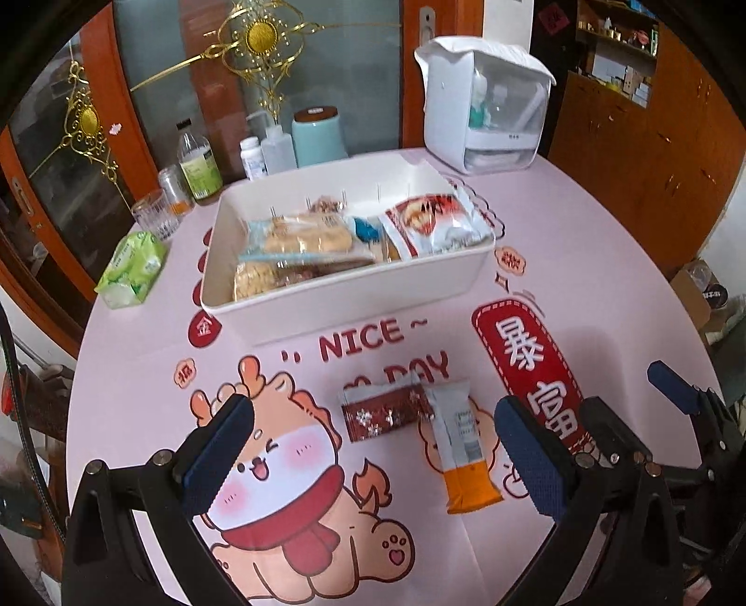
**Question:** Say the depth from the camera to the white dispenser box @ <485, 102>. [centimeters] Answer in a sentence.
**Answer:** The camera is separated from the white dispenser box @ <485, 102> by 41.6 centimeters.

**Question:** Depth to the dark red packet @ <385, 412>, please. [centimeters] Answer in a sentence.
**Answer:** Relative to the camera, the dark red packet @ <385, 412> sits at a depth of 25.6 centimeters.

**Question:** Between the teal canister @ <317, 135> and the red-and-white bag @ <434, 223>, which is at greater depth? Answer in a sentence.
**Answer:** Of the teal canister @ <317, 135> and the red-and-white bag @ <434, 223>, the one with the larger depth is the teal canister.

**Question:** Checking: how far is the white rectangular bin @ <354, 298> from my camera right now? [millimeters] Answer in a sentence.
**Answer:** The camera sees the white rectangular bin @ <354, 298> at a depth of 287 millimeters.

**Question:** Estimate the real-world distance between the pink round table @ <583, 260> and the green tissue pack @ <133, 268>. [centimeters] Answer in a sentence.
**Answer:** The distance from the pink round table @ <583, 260> to the green tissue pack @ <133, 268> is 76.8 centimeters.

